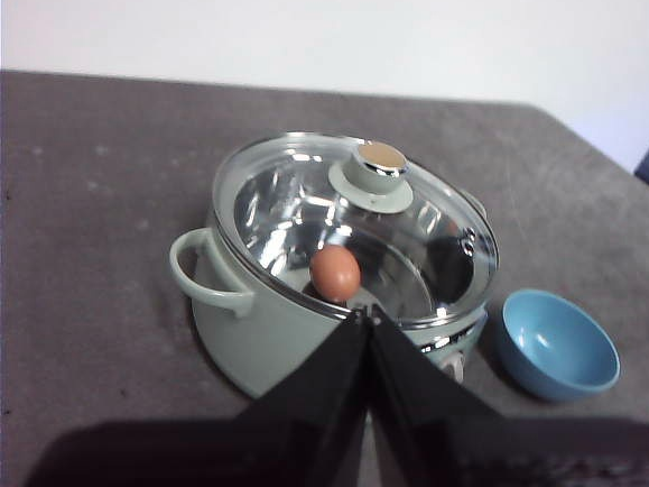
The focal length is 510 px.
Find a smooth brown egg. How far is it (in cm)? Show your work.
Position in the image: (334, 272)
Edges: (309, 274), (361, 274)
Size in the image = 361 - 309 = 52 px
Actual size ≈ 4.5 cm
Depth = focal length * actual size / size in the image = 510 * 4.5 / 52 = 44.1 cm
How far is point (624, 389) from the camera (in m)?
0.541
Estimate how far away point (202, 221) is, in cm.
56.3
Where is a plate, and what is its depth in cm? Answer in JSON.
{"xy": [559, 343], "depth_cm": 53.2}
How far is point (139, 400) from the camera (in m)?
0.385
